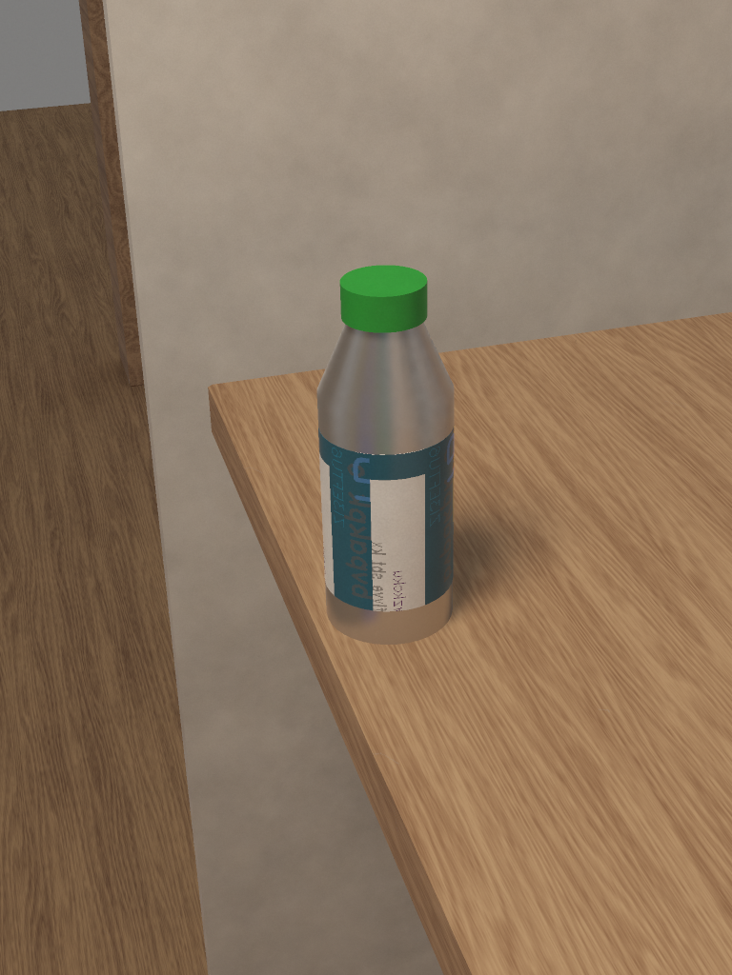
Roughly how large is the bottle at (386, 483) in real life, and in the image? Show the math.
Physical span ≈ 14.0 cm
Opposite edges: (386, 265), (386, 644)
Span in pixels = 644 - 265 = 379 px
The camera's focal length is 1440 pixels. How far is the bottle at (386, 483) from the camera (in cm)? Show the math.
Depth = focal length × physical span / span in pixels = 1440 × 14.0 / 379 = 53.2 cm
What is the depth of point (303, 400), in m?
0.724
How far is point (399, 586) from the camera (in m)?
0.527
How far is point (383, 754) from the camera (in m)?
0.485
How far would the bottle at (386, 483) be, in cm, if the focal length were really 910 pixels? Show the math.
Depth = focal length × physical span / span in pixels = 910 × 14.0 / 379 = 33.6 cm
